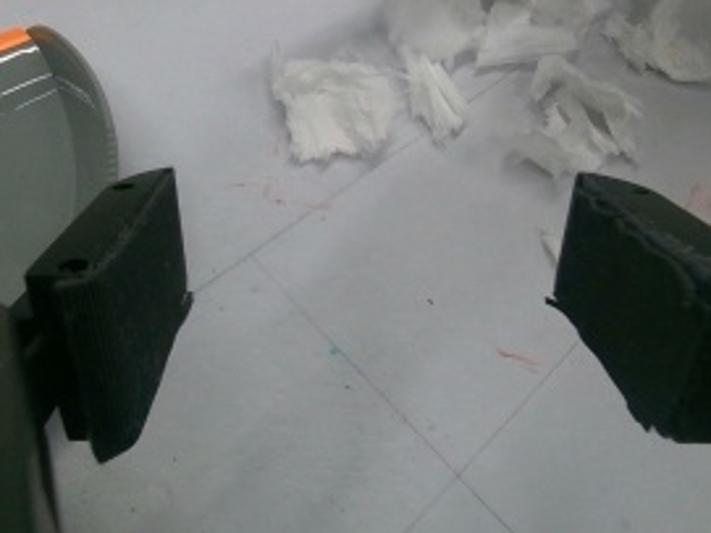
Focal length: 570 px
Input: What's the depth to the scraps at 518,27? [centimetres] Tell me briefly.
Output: 25.8 centimetres or so.
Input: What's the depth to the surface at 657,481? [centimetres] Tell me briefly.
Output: 16.7 centimetres or so.
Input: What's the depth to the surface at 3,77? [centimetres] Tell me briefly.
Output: 20.4 centimetres or so.
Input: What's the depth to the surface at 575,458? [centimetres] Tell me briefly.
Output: 16.7 centimetres or so.
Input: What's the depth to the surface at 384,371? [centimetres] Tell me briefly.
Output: 17.3 centimetres or so.
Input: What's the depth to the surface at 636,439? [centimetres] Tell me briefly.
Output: 17.2 centimetres or so.
